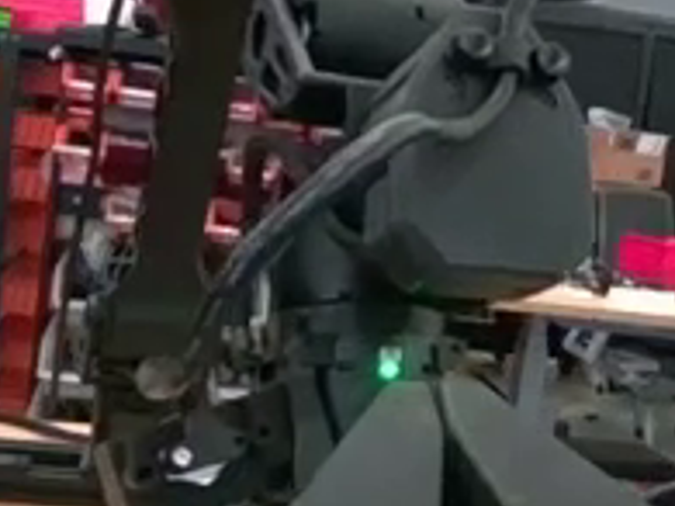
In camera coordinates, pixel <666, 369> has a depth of 3509mm.
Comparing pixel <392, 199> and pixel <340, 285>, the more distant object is pixel <340, 285>.
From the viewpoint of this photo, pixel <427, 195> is 295mm away.
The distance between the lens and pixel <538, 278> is 305mm.
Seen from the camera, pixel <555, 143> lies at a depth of 312mm.
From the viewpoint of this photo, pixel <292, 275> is 363mm away.
